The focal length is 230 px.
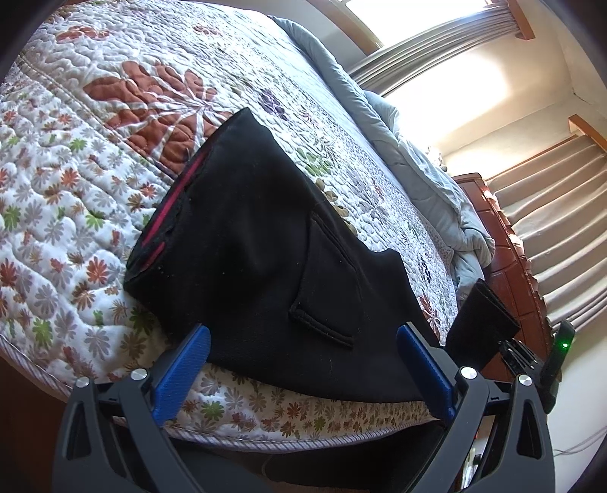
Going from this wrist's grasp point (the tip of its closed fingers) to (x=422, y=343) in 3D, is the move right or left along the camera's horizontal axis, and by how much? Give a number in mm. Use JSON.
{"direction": "right", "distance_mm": 51}

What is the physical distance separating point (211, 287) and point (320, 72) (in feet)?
4.351

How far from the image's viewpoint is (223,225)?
114 mm

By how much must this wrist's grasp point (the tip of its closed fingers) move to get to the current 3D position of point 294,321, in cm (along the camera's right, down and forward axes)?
(-0.5, 0.7, 1.8)

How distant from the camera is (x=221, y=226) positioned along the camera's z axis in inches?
4.47

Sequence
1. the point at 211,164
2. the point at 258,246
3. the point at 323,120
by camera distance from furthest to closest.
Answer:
the point at 323,120
the point at 258,246
the point at 211,164

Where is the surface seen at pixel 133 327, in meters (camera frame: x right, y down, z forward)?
(-0.084, 0.035, 0.090)

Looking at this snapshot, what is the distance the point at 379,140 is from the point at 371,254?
909 mm

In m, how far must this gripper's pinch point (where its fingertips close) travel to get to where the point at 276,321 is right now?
0.018

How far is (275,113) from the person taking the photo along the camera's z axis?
319 mm

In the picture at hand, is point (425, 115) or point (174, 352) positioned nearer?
point (174, 352)

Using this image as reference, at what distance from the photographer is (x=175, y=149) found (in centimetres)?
15.1

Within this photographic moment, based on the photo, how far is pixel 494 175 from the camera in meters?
1.468

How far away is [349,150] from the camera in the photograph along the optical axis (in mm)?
581

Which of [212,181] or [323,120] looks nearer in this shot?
[212,181]

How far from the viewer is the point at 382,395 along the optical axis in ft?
0.655

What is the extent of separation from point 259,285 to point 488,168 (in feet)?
8.001

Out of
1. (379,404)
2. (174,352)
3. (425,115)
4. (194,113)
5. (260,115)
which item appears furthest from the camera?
(425,115)

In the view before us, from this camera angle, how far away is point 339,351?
0.593 ft

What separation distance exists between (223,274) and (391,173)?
107.4 centimetres

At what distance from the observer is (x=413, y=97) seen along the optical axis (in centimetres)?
155.9

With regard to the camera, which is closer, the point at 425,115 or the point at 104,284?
the point at 104,284

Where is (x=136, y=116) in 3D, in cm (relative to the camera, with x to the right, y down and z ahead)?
(-13.5, -11.5, 12.6)

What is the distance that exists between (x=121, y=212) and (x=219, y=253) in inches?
2.80

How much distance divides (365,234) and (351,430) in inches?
11.44

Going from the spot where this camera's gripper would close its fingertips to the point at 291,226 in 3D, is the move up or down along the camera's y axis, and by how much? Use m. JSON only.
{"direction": "up", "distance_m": 0.058}

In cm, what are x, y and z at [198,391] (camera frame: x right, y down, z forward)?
(-5.7, 7.3, 10.3)
